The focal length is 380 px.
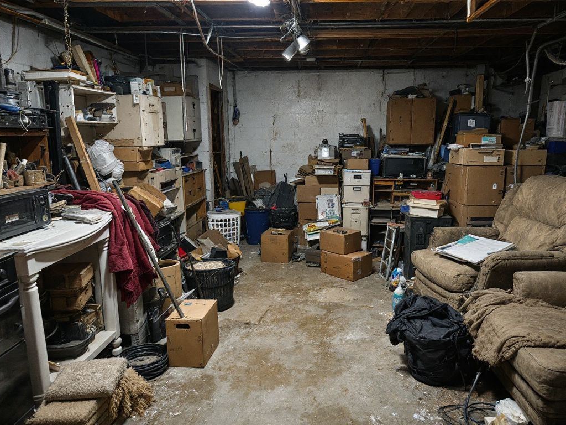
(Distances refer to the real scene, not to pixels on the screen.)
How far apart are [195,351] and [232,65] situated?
15.0 feet

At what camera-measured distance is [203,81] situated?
17.6ft

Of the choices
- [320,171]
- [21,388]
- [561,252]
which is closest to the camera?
[21,388]

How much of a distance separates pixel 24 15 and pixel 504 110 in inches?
245

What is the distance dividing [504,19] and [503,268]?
93.1 inches

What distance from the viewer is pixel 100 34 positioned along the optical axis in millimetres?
4097

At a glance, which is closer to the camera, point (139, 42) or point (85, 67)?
point (85, 67)

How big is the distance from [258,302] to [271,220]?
6.44 ft

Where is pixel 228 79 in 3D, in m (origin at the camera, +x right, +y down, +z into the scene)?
(-0.89, -2.19, 6.32)

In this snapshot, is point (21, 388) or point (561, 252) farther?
point (561, 252)

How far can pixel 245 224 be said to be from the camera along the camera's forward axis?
5.87 metres

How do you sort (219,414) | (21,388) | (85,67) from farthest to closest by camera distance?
(85,67) > (219,414) > (21,388)

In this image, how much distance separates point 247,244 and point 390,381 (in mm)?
3585

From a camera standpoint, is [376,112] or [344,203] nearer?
[344,203]

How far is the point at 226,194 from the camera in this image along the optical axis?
20.6 ft

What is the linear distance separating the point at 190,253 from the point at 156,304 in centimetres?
102

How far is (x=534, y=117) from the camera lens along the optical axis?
546 cm

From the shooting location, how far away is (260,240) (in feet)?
18.2

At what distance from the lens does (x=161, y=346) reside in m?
2.78

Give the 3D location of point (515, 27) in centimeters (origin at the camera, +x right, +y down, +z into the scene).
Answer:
(232, -184, 368)

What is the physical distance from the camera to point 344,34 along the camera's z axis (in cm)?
387

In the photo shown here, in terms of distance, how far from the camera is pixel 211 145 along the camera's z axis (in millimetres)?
5715

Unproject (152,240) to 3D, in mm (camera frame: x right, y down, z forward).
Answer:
(-1028, 226, 3062)
